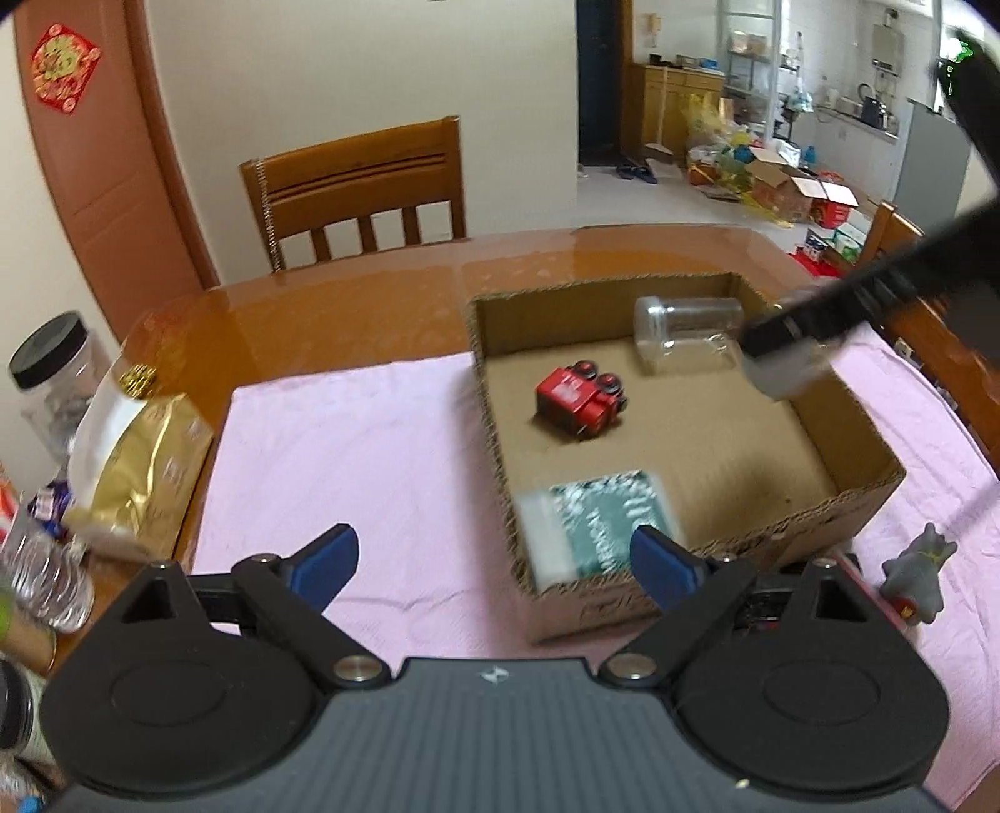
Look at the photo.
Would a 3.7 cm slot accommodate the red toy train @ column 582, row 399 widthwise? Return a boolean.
false
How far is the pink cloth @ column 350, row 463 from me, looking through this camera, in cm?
It's about 33.7 cm away.
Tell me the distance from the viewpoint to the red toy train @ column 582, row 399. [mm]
The camera is 314 mm from the red toy train @ column 582, row 399.
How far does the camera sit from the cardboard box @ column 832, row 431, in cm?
It's roughly 27.7 cm from the lens.
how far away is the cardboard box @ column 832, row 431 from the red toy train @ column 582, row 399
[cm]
My estimate is 19.3 cm.
